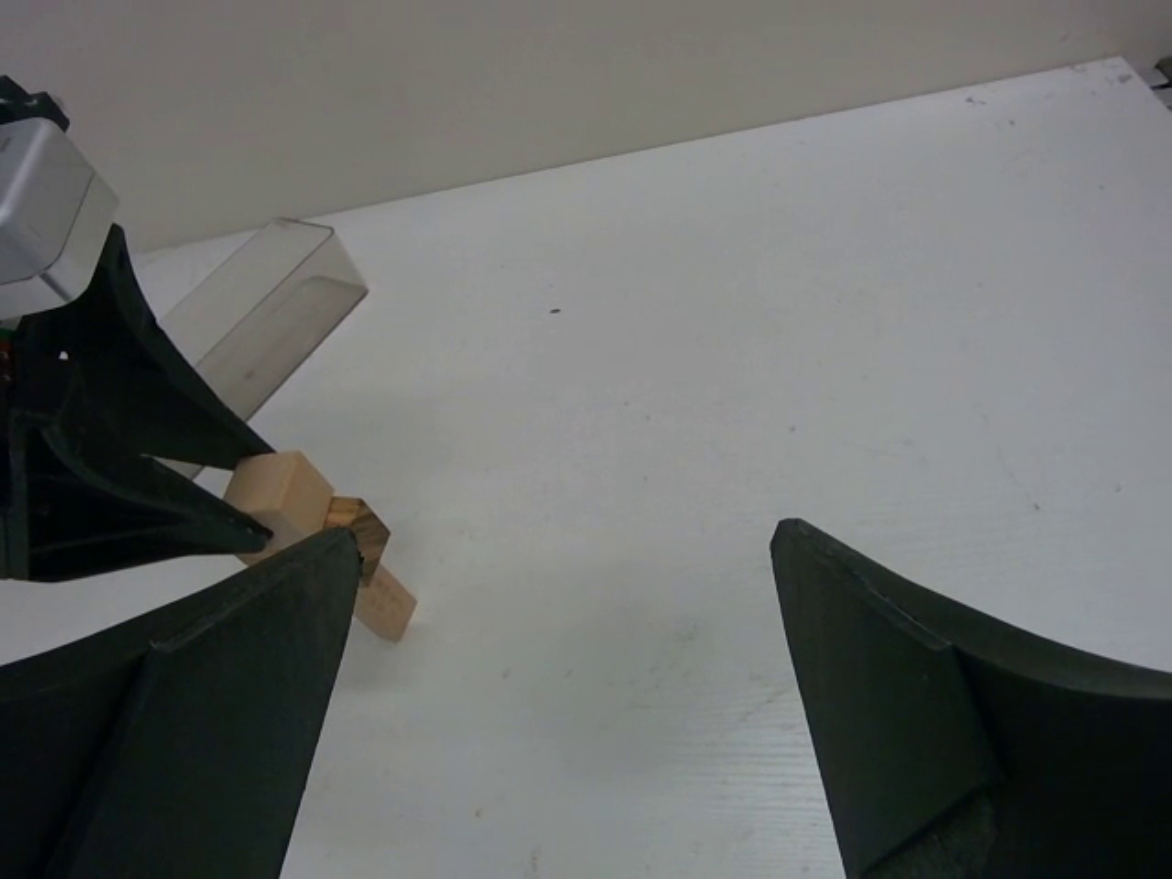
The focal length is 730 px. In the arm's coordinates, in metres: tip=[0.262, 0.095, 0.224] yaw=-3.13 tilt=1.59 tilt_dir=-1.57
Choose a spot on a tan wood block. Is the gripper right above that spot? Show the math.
Tan wood block: at (352, 513)
Going straight down, the gripper lands at: (706, 806)
Gap right in the picture ≈ -0.126 m
Gap up in the picture ≈ 0.099 m
Picture right, in the arm's axes = (cos(yaw), sin(yaw)) = (cos(-3.13), sin(-3.13)) = (-1.000, -0.012)
Picture up, in the arm's axes = (-sin(yaw), cos(yaw)) = (0.012, -1.000)
Move = gap right × picture right + gap up × picture up = -0.126 × (-1.000, -0.012) + 0.099 × (0.012, -1.000) = (0.127, -0.097) m
New position = tip + move = (0.262, 0.095) + (0.127, -0.097) = (0.389, -0.002) m
Distance to move = √(0.127² + (-0.097)²) = 0.160 m
Lined up (within 0.02 m)? 0.160 ≥ 0.02, so no
